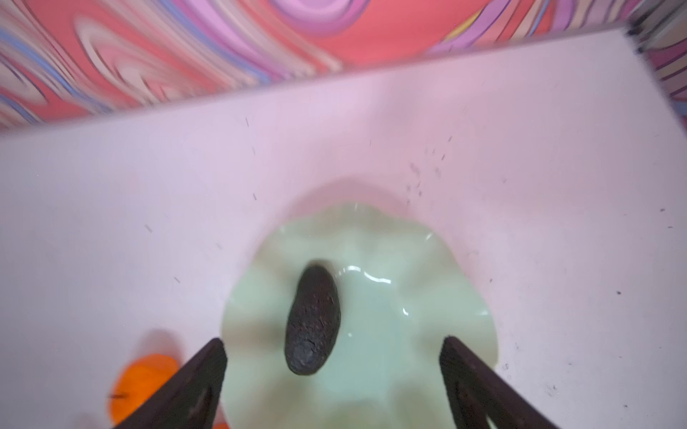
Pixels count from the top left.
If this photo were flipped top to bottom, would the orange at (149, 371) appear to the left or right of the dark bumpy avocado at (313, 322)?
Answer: Left
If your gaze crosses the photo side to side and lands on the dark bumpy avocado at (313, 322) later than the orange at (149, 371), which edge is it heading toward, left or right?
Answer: Right
